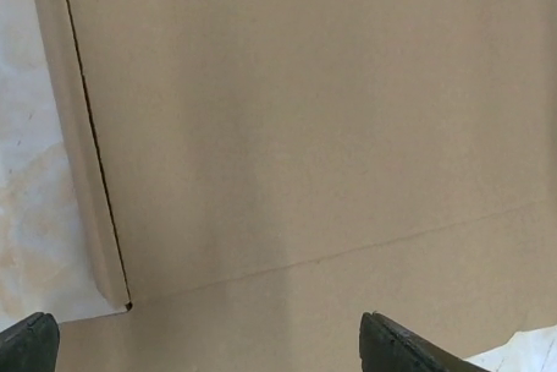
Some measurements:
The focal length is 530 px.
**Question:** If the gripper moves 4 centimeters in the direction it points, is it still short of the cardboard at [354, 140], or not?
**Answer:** Yes.

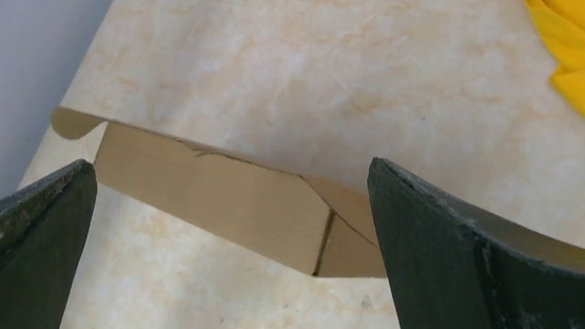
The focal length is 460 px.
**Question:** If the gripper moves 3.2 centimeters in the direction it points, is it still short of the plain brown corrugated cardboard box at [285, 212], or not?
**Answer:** Yes.

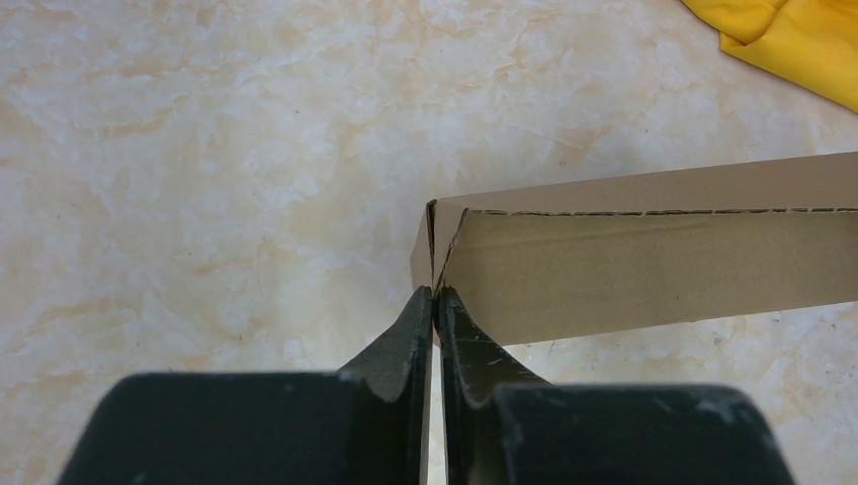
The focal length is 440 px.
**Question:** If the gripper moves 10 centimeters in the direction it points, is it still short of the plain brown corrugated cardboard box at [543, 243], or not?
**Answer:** No.

